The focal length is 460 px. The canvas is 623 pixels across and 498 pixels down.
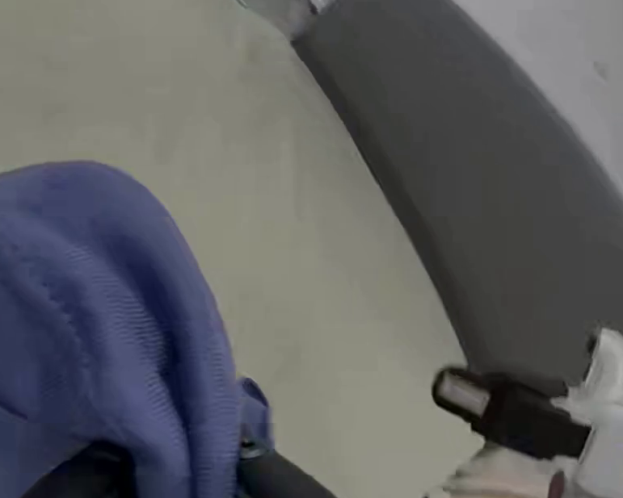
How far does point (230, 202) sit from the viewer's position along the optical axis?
0.582 m

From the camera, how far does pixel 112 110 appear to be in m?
0.483

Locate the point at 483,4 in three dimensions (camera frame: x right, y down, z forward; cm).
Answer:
(318.7, -397.7, 696.5)

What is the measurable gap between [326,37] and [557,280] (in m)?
1.044

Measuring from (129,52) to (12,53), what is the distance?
0.753 feet

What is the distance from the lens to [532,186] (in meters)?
1.031

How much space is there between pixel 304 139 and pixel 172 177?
1.691 ft

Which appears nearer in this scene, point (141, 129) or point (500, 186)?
point (141, 129)

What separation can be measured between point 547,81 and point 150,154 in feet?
24.203

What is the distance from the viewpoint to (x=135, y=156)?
1.546ft

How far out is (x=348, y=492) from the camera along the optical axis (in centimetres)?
46.9

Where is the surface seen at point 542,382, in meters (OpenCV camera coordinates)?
(0.177, 0.097, 0.317)

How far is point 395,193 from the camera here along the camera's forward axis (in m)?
1.229

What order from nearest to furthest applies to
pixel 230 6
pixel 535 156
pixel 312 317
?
1. pixel 312 317
2. pixel 535 156
3. pixel 230 6

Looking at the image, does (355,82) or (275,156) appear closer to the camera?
(275,156)

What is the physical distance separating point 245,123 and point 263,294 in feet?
1.185

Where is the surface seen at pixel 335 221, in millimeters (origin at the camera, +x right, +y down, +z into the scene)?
(45, -49, 846)

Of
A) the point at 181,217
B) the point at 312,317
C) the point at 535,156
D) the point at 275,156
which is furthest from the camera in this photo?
the point at 535,156

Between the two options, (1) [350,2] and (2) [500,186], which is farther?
(1) [350,2]

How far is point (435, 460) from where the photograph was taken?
681 millimetres

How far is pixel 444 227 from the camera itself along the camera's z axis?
113.7 centimetres

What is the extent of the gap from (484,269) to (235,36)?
0.825 metres

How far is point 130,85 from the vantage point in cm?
54.3
